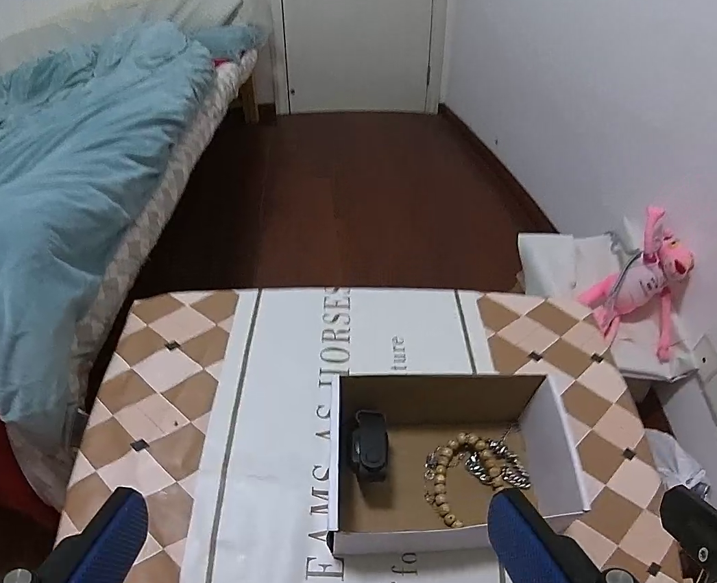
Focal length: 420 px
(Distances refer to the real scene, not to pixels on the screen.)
The straight-line distance between the point at [395, 222] and the point at [152, 27] is 1.2 m.
The estimated depth of the point at [404, 192] from the camera is 1.6 m.
Of the two, the point at [452, 540] and the point at [188, 444], the one nearest the camera is the point at [452, 540].
The point at [537, 151] lies at roughly 1.4 m from the camera.
